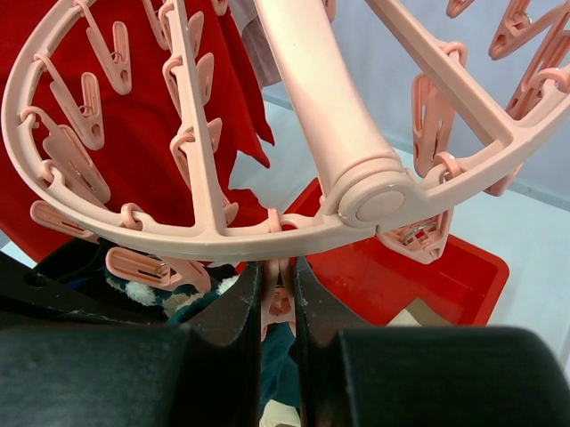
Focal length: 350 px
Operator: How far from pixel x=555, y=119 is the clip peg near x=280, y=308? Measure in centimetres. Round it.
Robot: 12 centimetres
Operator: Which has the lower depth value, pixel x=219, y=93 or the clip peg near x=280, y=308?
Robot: the clip peg near x=280, y=308
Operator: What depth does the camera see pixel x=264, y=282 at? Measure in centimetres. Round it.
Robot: 13 centimetres
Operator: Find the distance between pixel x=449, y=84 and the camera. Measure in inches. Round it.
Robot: 6 inches
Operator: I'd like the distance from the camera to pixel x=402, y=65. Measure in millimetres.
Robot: 575 millimetres
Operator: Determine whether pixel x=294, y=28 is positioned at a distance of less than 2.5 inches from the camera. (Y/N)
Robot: N
